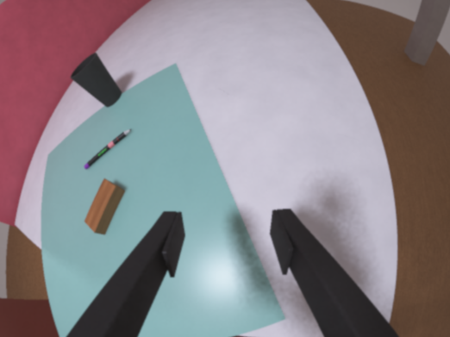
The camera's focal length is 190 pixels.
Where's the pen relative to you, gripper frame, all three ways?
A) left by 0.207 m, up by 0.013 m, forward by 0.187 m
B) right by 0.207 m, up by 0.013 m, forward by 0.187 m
A
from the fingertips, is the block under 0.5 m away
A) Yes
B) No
A
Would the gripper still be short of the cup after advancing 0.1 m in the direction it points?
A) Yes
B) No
A
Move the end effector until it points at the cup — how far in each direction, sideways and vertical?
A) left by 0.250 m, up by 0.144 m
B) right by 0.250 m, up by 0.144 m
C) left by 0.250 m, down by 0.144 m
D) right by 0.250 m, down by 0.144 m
A
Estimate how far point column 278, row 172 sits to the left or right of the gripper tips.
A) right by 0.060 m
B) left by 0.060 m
A
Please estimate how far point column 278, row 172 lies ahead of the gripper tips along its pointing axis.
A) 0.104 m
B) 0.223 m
A
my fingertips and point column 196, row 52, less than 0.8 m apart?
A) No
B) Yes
B
